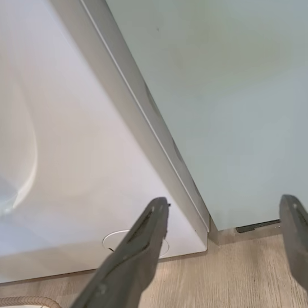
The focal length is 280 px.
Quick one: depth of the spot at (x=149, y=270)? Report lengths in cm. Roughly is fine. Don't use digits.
eight centimetres
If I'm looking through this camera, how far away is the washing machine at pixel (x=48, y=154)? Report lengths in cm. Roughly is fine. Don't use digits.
thirty-five centimetres
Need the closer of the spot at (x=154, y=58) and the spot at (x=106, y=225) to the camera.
the spot at (x=154, y=58)
